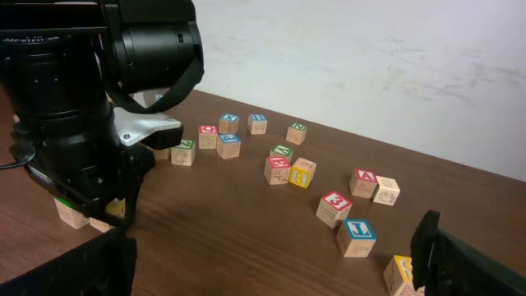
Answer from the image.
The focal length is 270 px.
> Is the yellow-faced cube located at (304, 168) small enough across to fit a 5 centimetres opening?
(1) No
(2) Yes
2
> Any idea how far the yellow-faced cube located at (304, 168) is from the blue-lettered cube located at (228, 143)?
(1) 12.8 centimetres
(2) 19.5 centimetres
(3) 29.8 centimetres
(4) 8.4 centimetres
1
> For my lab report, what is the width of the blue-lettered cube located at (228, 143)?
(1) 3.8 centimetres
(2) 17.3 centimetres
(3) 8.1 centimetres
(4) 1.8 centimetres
1
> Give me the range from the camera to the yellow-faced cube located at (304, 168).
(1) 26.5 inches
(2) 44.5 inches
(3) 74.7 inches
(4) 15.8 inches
4
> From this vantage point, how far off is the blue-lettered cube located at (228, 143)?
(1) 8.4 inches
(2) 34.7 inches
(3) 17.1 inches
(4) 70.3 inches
3
